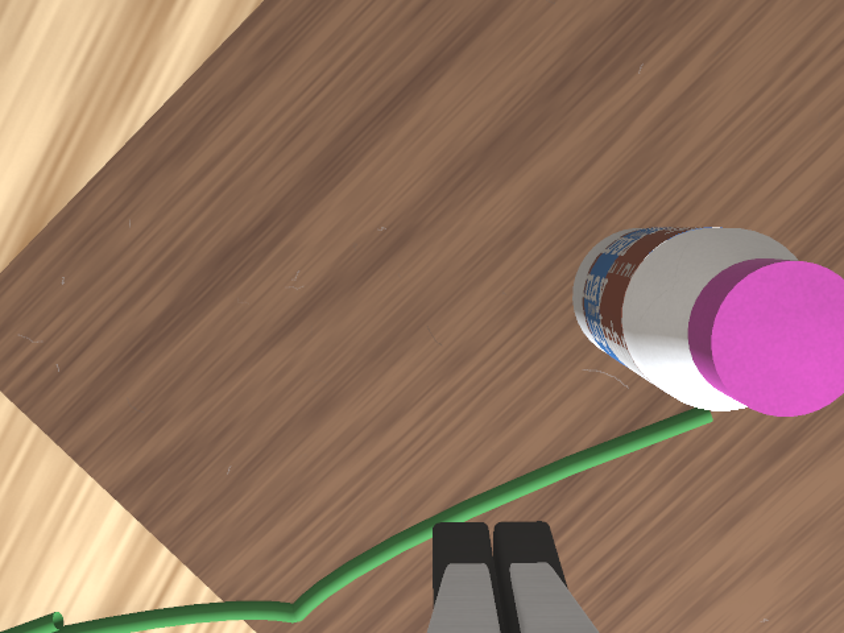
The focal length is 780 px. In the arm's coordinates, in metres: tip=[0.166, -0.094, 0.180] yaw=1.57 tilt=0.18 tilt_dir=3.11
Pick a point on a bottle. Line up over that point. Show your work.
Bottle: pixel (716, 317)
Spot straight below the gripper: (450, 381)
Gap right in the image ≈ 0.046 m
Gap up in the image ≈ 0.031 m
Image right, in the arm's axes = (cos(yaw), sin(yaw)) = (cos(1.57), sin(1.57)) = (0.001, 1.000)
Image up, in the arm's axes = (-sin(yaw), cos(yaw)) = (-1.000, 0.001)
Move = gap right × image right + gap up × image up = 0.046 × (0.001, 1.000) + 0.031 × (-1.000, 0.001) = (-0.031, 0.046) m
Goal = tip + move = (0.166, -0.094) + (-0.031, 0.046) = (0.135, -0.048) m
Distance to move = √((-0.031)² + 0.046²) = 0.055 m
Lined up before the move (within 0.02 m)? 0.055 ≥ 0.02, so no
